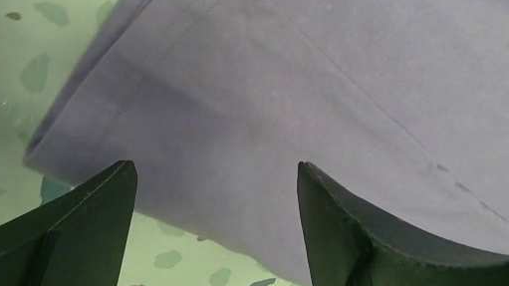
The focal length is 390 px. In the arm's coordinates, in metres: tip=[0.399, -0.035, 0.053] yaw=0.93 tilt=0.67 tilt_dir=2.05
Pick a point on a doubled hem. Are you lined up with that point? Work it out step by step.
Doubled hem: pixel (136, 49)
Spot straight below the gripper: (189, 136)
Error right in the picture ≈ -0.023 m
Error up in the picture ≈ 0.043 m
Picture right, in the arm's axes = (cos(yaw), sin(yaw)) = (cos(0.93), sin(0.93)) = (0.598, 0.802)
Picture up, in the arm's axes = (-sin(yaw), cos(yaw)) = (-0.802, 0.598)
Move = error right × picture right + error up × picture up = -0.023 × (0.598, 0.802) + 0.043 × (-0.802, 0.598) = (-0.048, 0.007) m
Target = tip + move = (0.399, -0.035) + (-0.048, 0.007) = (0.351, -0.028) m
Length of the move = √((-0.048)² + 0.007²) = 0.049 m
Lined up (within 0.02 m)? 0.049 ≥ 0.02, so no
